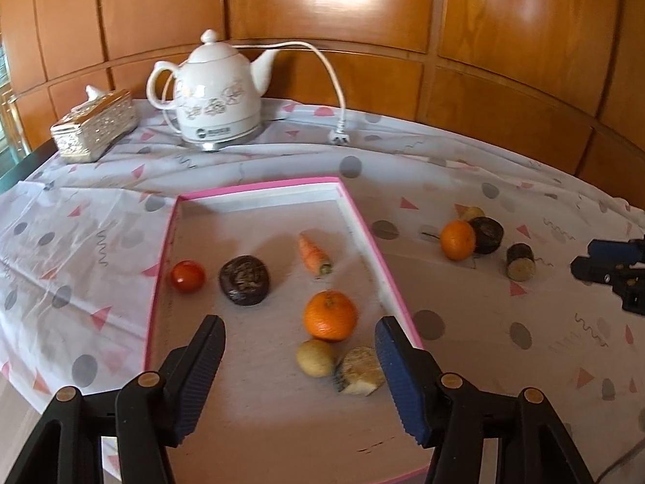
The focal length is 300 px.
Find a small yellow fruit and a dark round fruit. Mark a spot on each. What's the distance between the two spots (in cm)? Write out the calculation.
Small yellow fruit: at (313, 356), depth: about 19.1 cm
Dark round fruit: at (243, 279), depth: about 23.7 cm
Difference across the image: about 7.2 cm
Depth difference = 23.7 - 19.1 = 4.6 cm
Distance = sqrt(difference across the image^2 + depth difference^2) = sqrt(7.2^2 + 4.6^2) = 8.5 cm
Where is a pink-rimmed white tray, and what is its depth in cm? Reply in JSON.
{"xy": [275, 437], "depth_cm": 16.8}
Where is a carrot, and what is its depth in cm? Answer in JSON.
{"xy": [316, 259], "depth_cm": 25.9}
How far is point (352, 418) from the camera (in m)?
0.18
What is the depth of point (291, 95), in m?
0.54
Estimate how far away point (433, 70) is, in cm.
42.9
